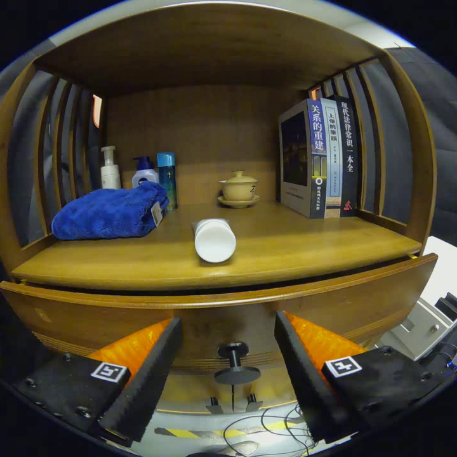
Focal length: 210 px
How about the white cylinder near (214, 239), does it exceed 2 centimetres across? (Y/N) Y.
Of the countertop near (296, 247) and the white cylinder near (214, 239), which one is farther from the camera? The countertop.
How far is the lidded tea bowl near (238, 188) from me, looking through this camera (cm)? 41.1 centimetres.
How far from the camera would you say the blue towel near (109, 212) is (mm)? 257 millimetres.
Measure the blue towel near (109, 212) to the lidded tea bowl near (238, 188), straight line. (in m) 0.256 metres.
